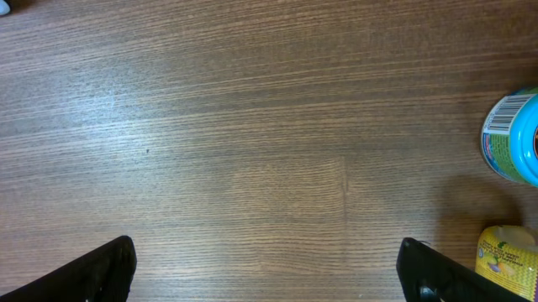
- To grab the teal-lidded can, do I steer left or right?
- Right, that's it.
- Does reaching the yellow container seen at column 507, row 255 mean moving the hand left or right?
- I'd say right.
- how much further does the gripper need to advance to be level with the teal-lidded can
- 99mm from the fingertips.
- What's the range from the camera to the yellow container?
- That's 177mm.
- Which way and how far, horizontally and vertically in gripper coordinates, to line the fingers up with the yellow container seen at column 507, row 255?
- It's 158mm to the right and 65mm down.
